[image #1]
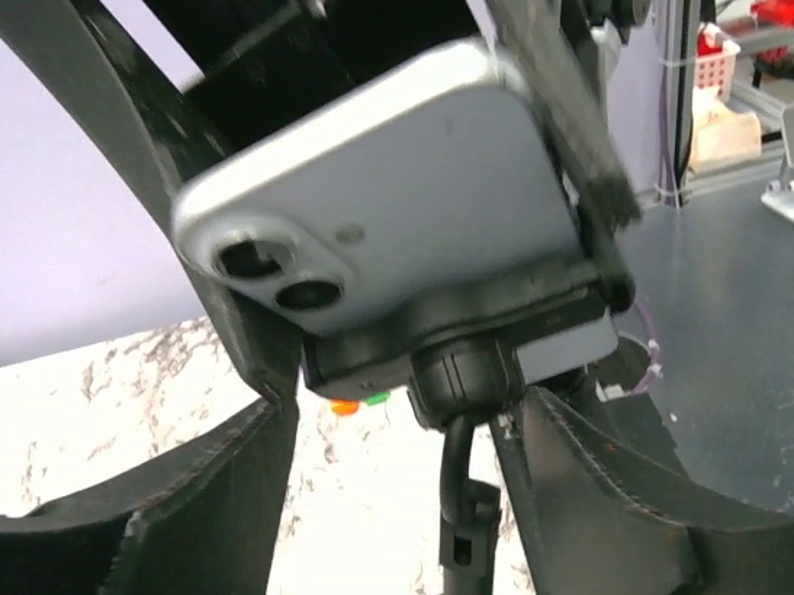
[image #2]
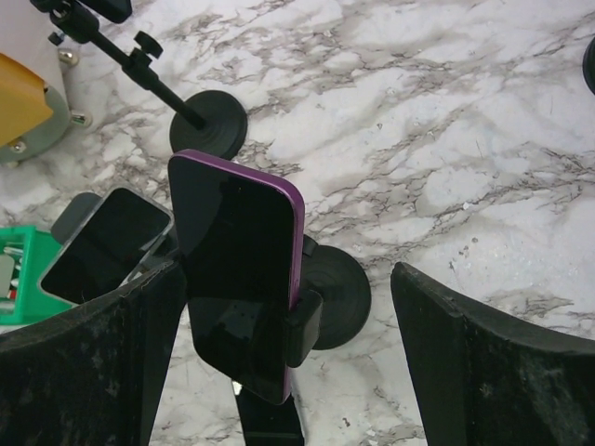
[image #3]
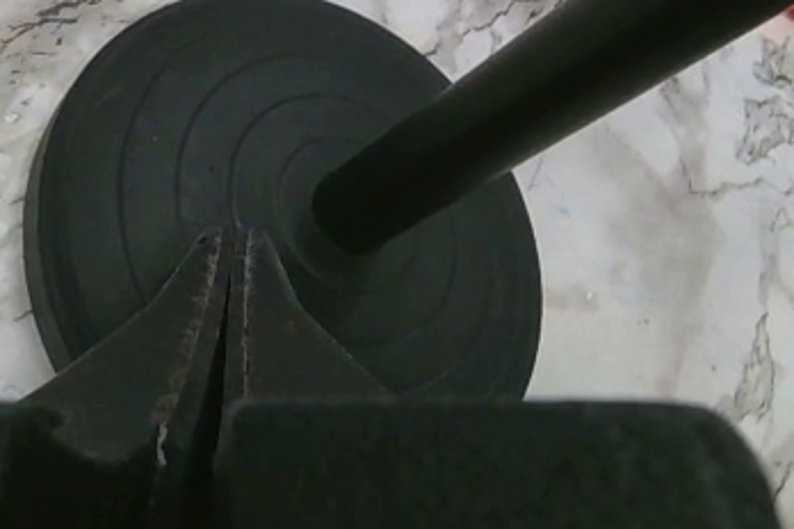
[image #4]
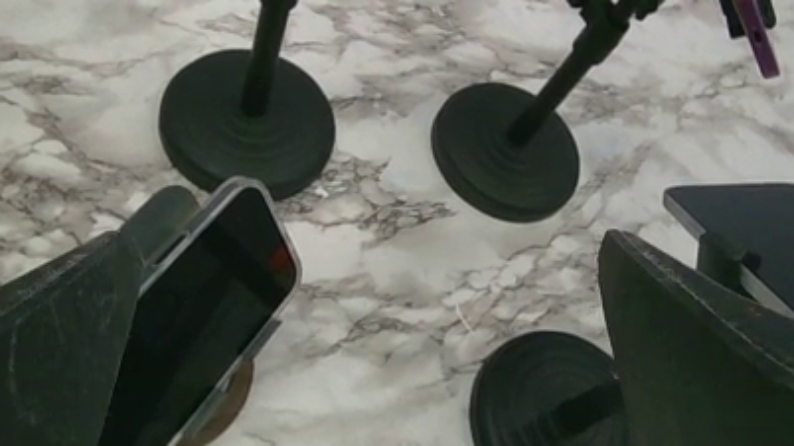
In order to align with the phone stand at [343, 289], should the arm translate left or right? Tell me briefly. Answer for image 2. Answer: Right, I think.
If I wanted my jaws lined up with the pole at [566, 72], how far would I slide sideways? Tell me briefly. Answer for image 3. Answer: 4.4 cm right, more or less.
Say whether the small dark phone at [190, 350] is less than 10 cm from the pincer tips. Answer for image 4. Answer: no
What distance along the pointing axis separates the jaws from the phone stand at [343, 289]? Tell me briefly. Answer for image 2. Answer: Something like 11.8 cm.
